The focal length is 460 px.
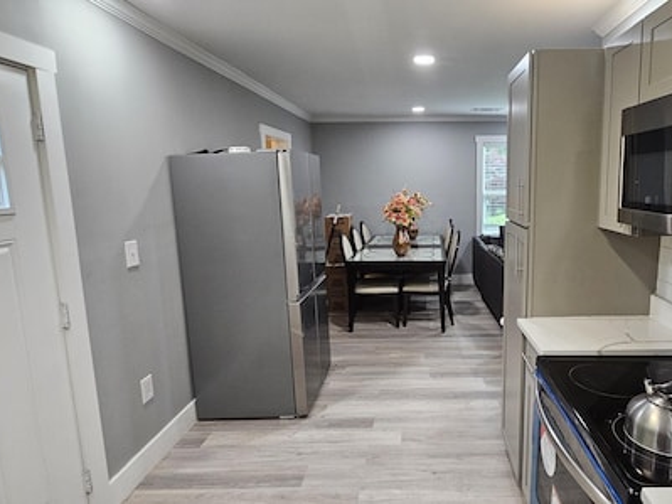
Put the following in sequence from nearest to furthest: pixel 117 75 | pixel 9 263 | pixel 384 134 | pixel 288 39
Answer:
pixel 9 263 < pixel 117 75 < pixel 288 39 < pixel 384 134

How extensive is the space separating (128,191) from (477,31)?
81.1 inches

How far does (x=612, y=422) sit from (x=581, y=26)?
221cm

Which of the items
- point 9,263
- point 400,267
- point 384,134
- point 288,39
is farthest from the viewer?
point 384,134

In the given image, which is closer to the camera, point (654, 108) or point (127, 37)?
point (654, 108)

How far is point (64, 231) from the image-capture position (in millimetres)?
2047

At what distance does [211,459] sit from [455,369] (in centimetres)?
185

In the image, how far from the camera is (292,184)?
281cm

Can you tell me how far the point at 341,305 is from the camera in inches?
205

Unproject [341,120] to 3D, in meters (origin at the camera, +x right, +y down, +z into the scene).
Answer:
(0.11, -1.86, 6.57)

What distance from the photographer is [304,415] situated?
10.0 ft

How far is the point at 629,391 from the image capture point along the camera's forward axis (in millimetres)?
1264

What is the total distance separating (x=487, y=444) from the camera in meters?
2.52

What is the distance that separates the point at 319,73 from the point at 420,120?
2.92 m

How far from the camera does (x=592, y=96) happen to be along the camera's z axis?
1.70m

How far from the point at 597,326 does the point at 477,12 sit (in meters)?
1.64

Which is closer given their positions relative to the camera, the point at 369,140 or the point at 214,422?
the point at 214,422

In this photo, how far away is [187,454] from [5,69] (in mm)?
2037

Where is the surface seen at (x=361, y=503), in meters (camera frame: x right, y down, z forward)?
(0.13, 1.20, 2.20)

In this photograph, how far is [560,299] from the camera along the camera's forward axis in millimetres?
1887

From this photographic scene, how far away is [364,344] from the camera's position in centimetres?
429

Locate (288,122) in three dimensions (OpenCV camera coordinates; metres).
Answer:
(-0.50, -1.50, 5.48)

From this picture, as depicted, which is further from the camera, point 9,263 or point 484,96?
point 484,96
